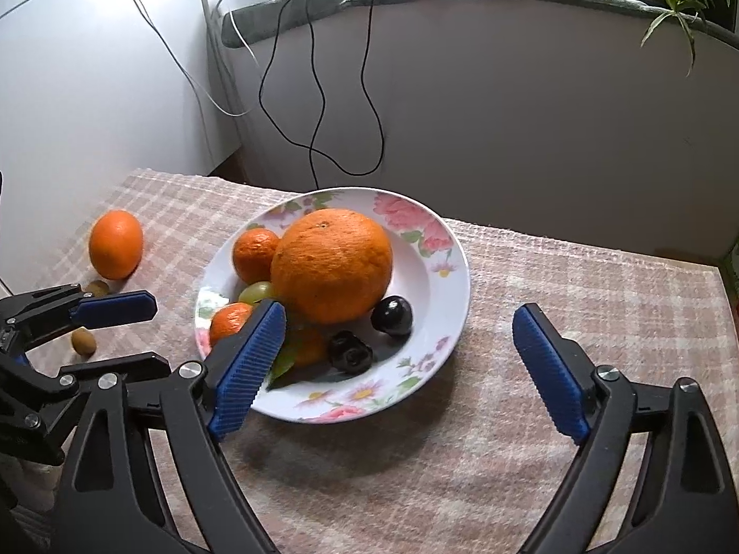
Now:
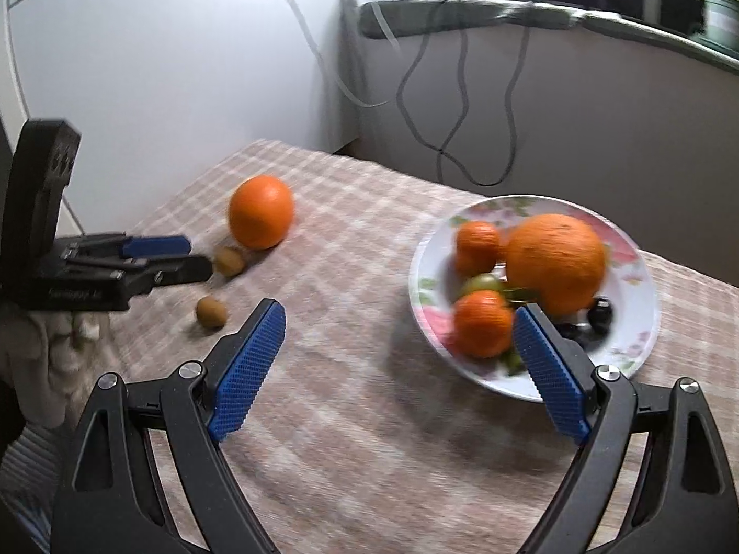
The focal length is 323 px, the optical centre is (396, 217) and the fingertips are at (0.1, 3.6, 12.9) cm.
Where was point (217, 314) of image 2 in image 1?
[86, 343]
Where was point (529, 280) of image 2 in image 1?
[282, 288]
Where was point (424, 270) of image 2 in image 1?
[210, 285]
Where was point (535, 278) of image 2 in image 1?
[285, 286]
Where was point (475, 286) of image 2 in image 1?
[244, 297]
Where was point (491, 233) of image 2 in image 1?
[260, 240]
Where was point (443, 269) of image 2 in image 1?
[234, 281]
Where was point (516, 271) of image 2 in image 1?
[274, 279]
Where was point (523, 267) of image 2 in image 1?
[278, 275]
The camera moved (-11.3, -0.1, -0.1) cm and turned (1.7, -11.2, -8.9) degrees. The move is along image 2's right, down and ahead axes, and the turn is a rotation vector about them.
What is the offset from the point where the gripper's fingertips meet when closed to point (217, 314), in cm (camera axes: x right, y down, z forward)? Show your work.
In image 1: (86, 343)
Lens distortion: too large to triangulate
Estimated depth ≈ 21.3 cm
Right of the camera ≈ -13.8 cm
Down from the camera ≈ 7.5 cm
From the fingertips = (right, down, depth) - fingertips = (-13.8, 7.5, 21.3) - (0.1, 3.6, 12.9) = (-13.9, 3.9, 8.4) cm
Between the fingers? no
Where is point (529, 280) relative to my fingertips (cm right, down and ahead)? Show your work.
In image 1: (282, 288)
Lens distortion: too large to triangulate
Estimated depth ≈ 17.6 cm
Right of the camera ≈ 7.8 cm
Down from the camera ≈ 3.7 cm
From the fingertips = (right, down, depth) - fingertips = (7.8, 3.7, 17.6) - (0.1, 3.6, 12.9) = (7.7, 0.1, 4.7) cm
Between the fingers? no
